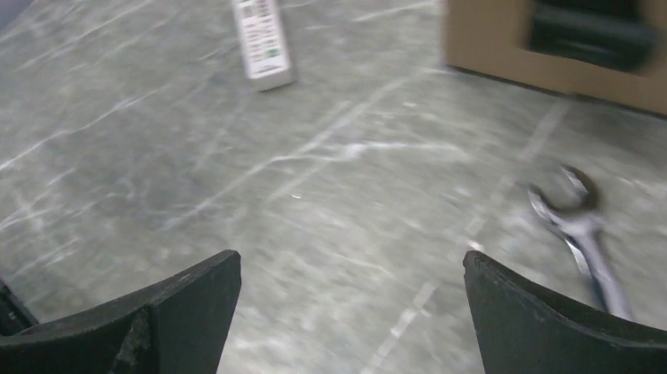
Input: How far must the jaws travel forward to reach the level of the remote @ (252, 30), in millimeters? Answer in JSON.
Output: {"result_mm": 254}
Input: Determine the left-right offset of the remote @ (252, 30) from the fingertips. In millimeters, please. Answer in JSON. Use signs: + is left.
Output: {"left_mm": 94}
